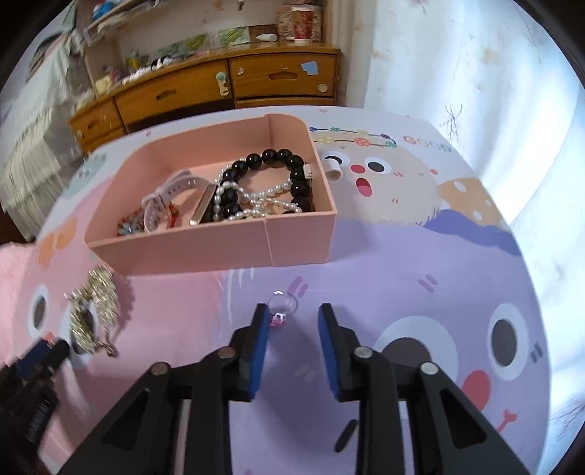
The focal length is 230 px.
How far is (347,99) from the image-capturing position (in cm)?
51.2

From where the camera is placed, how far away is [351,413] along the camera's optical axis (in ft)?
0.320

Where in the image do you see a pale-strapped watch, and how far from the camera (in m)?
[172,190], 0.161 m

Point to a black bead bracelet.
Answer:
(278, 160)

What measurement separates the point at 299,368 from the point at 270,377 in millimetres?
18

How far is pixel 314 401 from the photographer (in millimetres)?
103

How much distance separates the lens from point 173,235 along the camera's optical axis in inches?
4.30

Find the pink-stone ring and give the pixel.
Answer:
(280, 308)

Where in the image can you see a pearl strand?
(256, 199)

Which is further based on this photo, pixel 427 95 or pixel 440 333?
pixel 427 95

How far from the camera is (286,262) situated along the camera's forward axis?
0.471ft

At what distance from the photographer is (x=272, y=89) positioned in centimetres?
58.6

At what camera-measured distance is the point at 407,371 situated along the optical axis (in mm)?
67

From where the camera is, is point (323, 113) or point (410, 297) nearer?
point (410, 297)

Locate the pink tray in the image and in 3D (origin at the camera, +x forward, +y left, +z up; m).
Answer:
[205, 252], at (0.126, 0.053, 0.000)

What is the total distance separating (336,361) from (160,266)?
128 millimetres

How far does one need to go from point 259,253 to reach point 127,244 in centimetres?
8.5

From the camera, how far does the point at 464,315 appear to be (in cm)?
12.3

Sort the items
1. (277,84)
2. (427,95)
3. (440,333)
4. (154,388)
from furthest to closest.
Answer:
1. (277,84)
2. (427,95)
3. (440,333)
4. (154,388)

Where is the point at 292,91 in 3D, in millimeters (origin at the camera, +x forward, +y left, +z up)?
(594, 3, 522)

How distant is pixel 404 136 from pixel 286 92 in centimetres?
52.8

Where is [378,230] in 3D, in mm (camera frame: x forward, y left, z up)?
(164, -65, 17)
